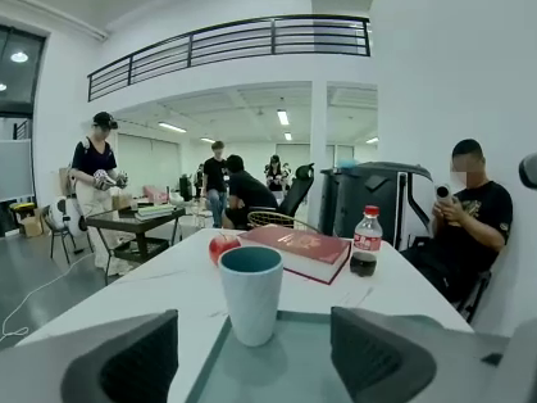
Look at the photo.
(1) Depth to the cup at (x=253, y=291), please.
Solution: about 20.3cm
(2) I'd like to know the width of the cup at (x=253, y=291).
Solution: about 6.3cm
